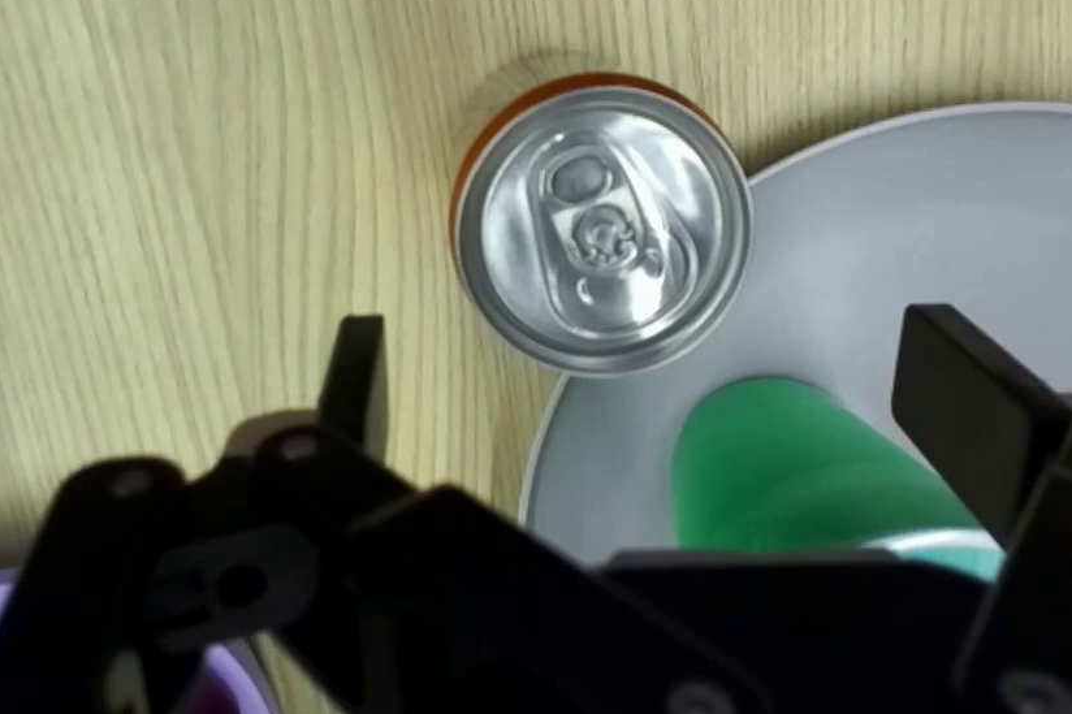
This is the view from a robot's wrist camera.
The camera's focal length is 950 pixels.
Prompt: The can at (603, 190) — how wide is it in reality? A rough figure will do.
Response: About 5 centimetres, judging by the image.

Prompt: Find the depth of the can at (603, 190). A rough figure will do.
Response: 17 centimetres, roughly.

